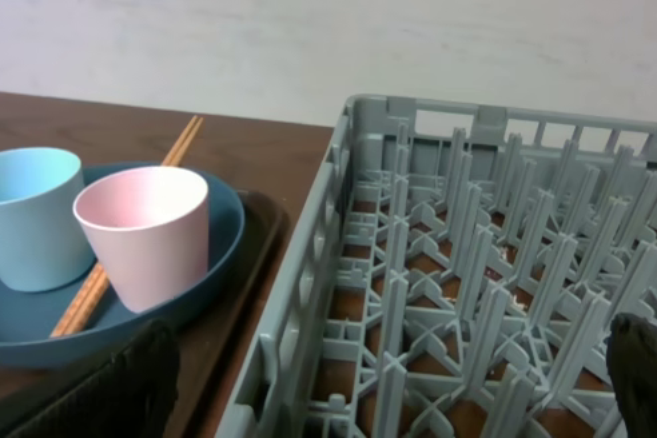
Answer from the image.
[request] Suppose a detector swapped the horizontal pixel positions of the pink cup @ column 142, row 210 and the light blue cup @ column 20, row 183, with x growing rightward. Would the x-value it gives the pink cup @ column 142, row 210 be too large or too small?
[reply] too small
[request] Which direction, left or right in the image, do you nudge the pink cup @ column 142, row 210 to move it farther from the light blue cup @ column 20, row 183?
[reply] right
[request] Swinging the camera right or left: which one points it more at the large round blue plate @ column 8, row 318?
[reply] left
